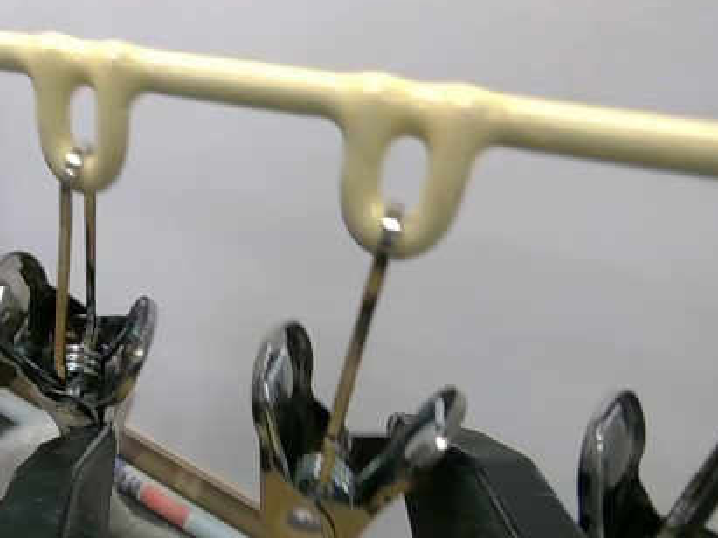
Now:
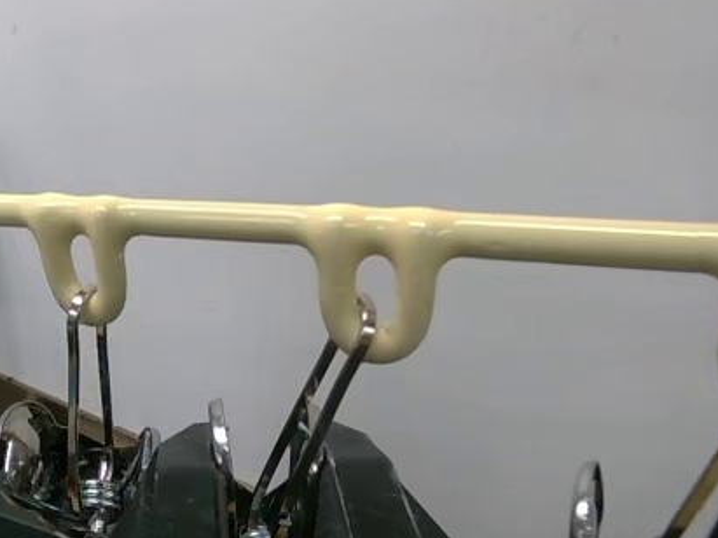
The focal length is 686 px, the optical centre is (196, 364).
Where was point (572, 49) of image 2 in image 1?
[556, 70]
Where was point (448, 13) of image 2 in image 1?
[443, 15]
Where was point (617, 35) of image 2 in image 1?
[600, 63]
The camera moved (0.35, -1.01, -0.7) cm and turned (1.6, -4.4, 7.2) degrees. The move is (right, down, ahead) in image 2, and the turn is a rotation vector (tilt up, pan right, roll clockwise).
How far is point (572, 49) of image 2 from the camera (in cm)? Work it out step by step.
Match in image 1: (556, 70)
Lens distortion: small
Without the rotation = (556, 70) rotated by (-1.6, 4.4, -7.2) degrees = (580, 33)
Shift in y = 33 - 49 = -16 px
Pixels from centre = 33 - 364 = -331 px
Depth = (focal length × move down - pixels from centre × move ahead) / shift = (686 × (-1.01) - (-331) × (-0.7)) / (-16) = (-692.86 - 231.7) / (-16) = -924.56 / (-16) = 57.8 cm
